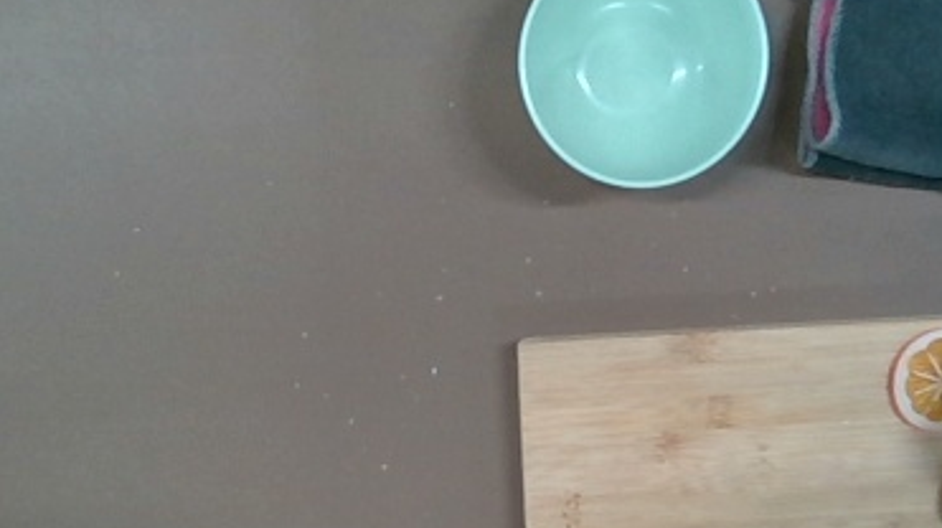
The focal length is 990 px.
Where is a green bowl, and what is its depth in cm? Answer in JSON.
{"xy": [643, 59], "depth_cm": 50.7}
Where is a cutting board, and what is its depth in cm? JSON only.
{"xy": [732, 506], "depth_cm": 55.5}
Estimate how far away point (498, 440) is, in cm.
56.1
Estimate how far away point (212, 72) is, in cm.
52.0
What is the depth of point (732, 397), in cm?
54.3
